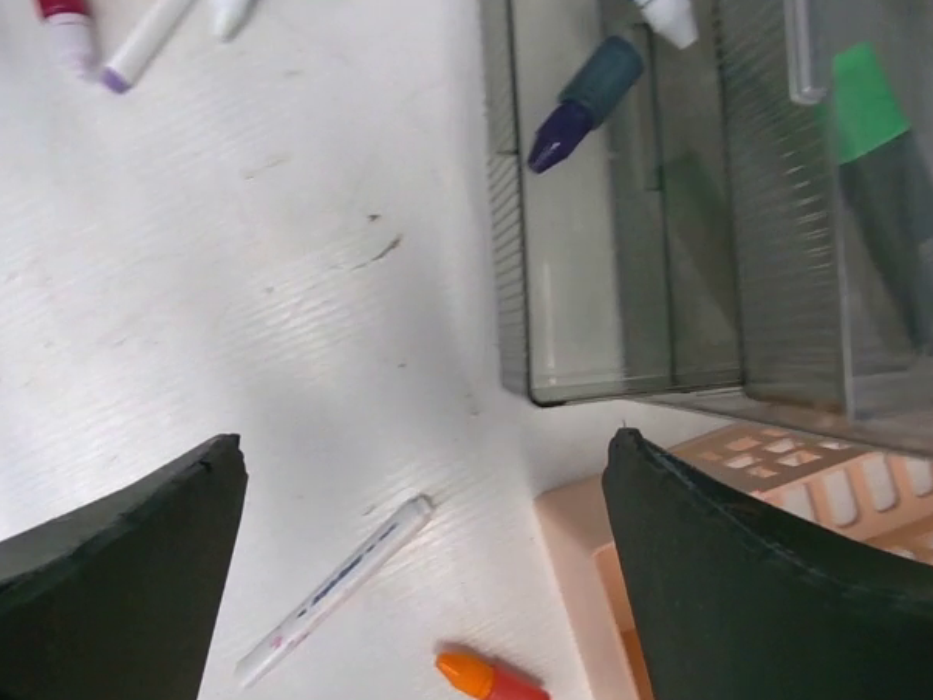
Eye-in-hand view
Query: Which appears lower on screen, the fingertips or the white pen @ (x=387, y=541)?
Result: The white pen @ (x=387, y=541).
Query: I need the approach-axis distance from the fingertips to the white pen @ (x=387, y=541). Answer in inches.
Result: 2.4 in.
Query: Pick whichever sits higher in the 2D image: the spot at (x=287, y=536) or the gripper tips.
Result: The gripper tips.
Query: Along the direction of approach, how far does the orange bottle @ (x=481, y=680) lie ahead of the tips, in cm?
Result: 0.7 cm.
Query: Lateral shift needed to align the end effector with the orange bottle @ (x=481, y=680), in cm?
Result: 2.5 cm to the right.
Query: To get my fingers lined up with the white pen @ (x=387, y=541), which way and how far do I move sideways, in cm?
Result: 2.0 cm to the left.
